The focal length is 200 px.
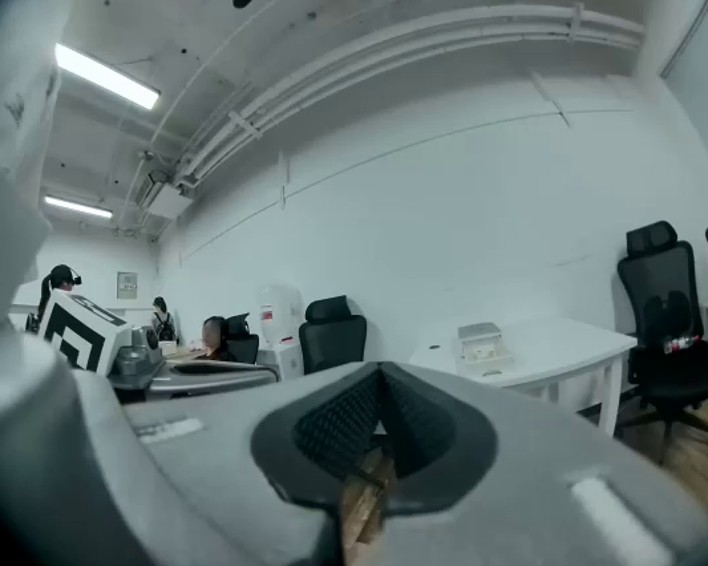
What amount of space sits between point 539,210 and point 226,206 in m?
3.298

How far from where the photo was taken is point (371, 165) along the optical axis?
56.61 inches

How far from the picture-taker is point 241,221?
2.172 m

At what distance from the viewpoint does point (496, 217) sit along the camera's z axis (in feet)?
3.353

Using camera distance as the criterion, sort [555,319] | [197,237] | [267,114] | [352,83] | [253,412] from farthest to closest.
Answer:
[197,237] → [267,114] → [352,83] → [555,319] → [253,412]

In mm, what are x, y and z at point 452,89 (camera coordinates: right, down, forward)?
(803, -1657, 1130)

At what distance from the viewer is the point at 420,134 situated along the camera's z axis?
1.259m

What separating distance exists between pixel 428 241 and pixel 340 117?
5.174 ft

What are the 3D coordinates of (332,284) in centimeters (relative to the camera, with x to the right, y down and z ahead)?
(-16.3, 1.6, 154.1)

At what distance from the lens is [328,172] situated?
1.630 meters

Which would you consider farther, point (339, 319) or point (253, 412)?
point (339, 319)

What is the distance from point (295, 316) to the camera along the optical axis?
1.641 meters

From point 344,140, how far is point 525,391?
6.920ft

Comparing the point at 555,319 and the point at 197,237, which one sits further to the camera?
the point at 197,237

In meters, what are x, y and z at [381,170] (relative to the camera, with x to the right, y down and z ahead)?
(0.202, -0.869, 1.394)

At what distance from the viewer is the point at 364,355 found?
140.5 cm

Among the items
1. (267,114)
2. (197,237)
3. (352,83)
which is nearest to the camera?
(352,83)

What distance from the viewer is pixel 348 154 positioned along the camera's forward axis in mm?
1545

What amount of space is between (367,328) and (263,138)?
8.789 ft

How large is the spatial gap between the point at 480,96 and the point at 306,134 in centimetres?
174.7

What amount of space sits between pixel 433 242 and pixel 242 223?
209.4cm

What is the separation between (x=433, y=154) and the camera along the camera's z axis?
1211 mm
